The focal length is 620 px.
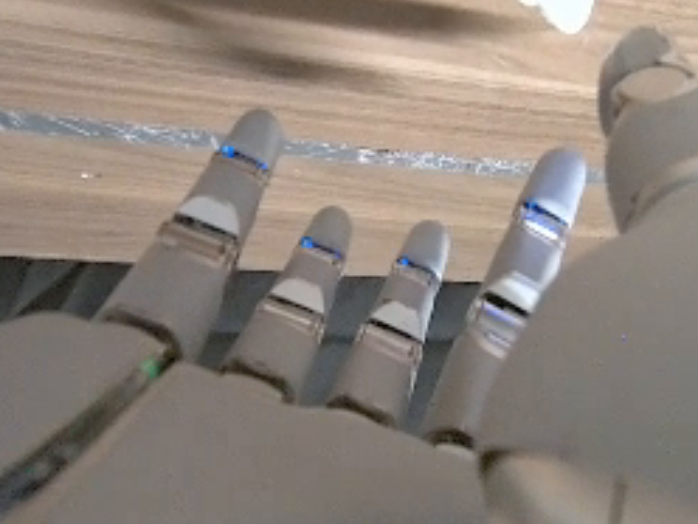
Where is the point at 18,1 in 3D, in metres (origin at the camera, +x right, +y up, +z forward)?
(-0.093, 0.068, 0.187)

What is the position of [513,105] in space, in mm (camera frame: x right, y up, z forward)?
(64, 55, 237)

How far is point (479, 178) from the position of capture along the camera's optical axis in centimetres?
31.1

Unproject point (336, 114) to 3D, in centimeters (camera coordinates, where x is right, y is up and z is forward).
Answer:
(-0.4, 5.3, 24.8)

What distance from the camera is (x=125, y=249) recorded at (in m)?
0.446

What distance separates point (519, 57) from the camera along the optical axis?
0.676ft

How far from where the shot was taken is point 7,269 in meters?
0.531

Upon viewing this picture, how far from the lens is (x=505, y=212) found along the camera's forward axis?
0.363 meters

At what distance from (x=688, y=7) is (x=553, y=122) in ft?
0.251

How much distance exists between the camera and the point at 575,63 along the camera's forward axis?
20.8 centimetres

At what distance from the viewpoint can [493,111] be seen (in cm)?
24.2

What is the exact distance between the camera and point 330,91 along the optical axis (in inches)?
9.15

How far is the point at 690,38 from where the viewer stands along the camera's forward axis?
0.628ft
